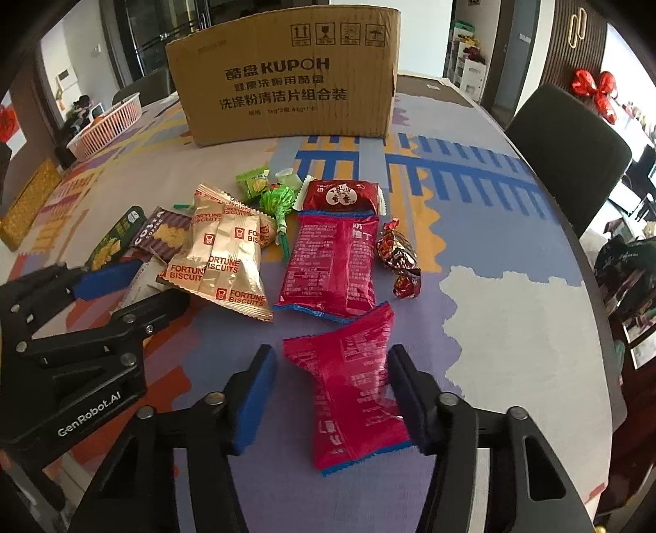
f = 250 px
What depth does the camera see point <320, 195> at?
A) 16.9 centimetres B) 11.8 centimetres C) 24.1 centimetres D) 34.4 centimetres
A) 16.9 centimetres
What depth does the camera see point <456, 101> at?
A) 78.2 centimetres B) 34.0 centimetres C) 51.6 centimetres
B) 34.0 centimetres
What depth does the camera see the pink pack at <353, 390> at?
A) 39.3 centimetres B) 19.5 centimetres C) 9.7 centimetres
C) 9.7 centimetres
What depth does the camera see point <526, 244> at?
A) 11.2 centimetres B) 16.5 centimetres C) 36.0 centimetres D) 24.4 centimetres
B) 16.5 centimetres
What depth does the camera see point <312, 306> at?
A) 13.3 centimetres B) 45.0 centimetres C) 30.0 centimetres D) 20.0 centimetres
A) 13.3 centimetres
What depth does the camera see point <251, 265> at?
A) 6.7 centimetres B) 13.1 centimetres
B) 13.1 centimetres
